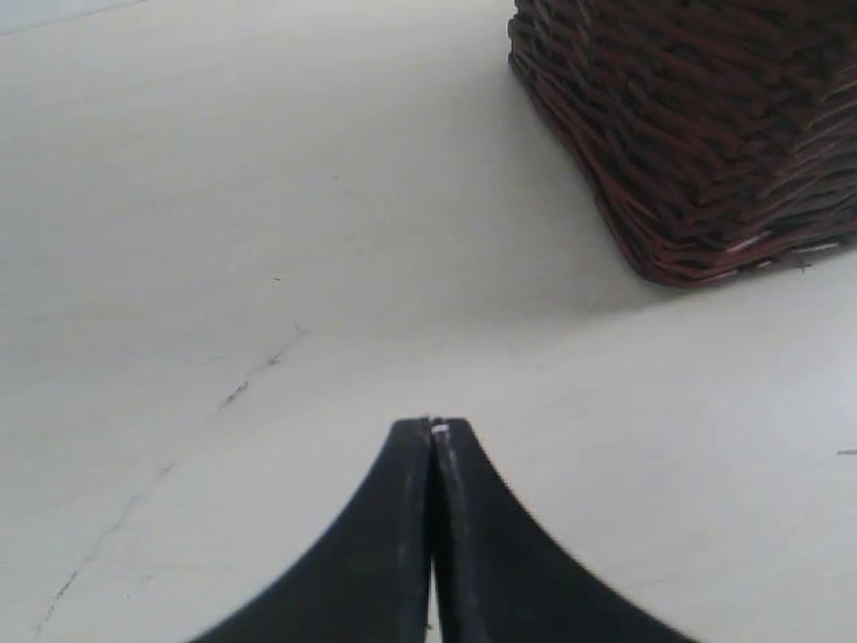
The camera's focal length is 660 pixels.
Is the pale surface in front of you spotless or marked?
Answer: Marked with dark scuffs
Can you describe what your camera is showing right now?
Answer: I see a pale, scuffed surface with part of a dark brown woven object at the upper right and my dark gripper at the bottom.
From the wrist camera view, how far is the basket near (696,121) from the fingertips?
Answer: 9.5 inches
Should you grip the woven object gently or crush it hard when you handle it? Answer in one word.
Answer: Gently
